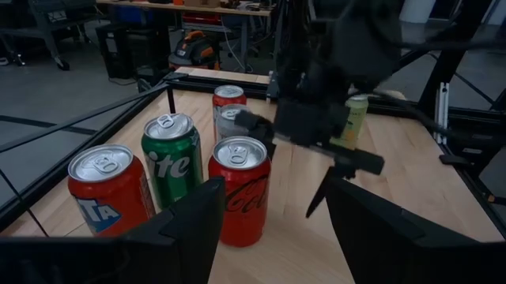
### which way from the gripper is the green can at column 171, row 137 in the image, left or right?
left

### Is the red cylindrical aluminium can at column 239, row 162 left of the robot's gripper in this frame? (Y/N)
Y

